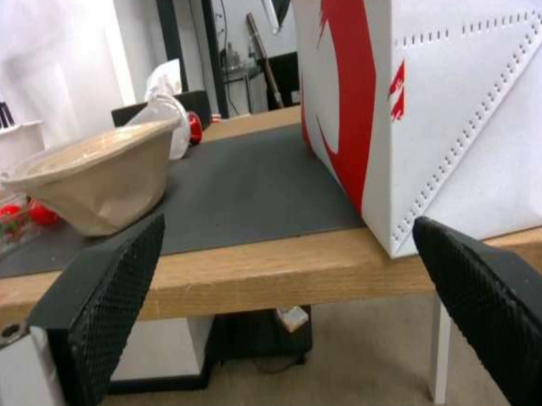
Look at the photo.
Find the real distance, not the image one, between the spot at pixel x=195, y=364 and the spot at pixel x=440, y=40. [centimeters] Digits only.
112.1
What's the depth of the spot at pixel x=265, y=396 in this frame? [centimeters] Digits only.
104.2
How far into the scene is the spot at pixel x=440, y=40, counting from the camera? [centimeters] Digits only.
14.2
distance the spot at pixel x=146, y=45 and the spot at pixel x=98, y=110
[centimeters] Digits only.
20.4
What is the true 3D distance from the spot at pixel x=265, y=396 to the spot at pixel x=272, y=142? [centimeters] Digits only.
79.2
How big is the depth gap between the spot at pixel x=195, y=364 and the spot at pixel x=325, y=231? [centimeters] Digits only.
86.0
